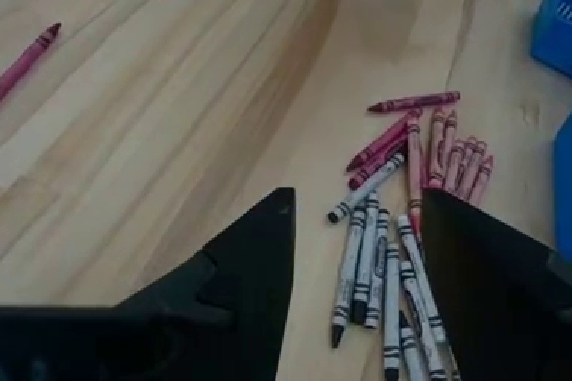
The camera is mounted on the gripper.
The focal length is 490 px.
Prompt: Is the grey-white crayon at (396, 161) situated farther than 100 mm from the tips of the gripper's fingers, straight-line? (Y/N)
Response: Y

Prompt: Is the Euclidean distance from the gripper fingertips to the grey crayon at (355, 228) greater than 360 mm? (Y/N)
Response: N

